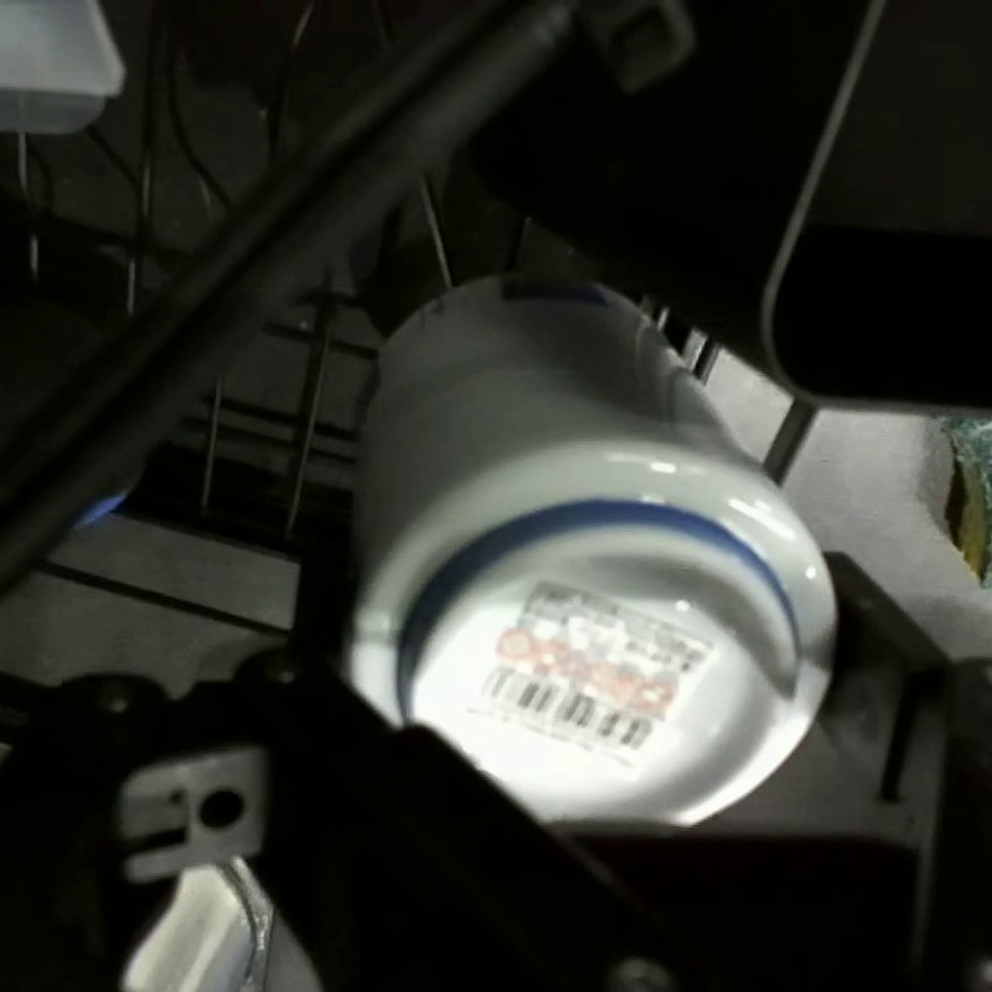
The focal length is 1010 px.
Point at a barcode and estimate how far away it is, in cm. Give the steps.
Pixel: (566, 711)
Edges: (487, 683), (647, 739)
Size in the image = √((647 - 487)² + (739 - 683)²) = 170 px
True size ≈ 2.6 cm
Depth = focal length × true size / size in the image = 1010 × 2.6 / 170 = 15.4 cm
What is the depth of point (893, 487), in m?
0.314
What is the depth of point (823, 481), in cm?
31.7
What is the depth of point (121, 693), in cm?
11.1
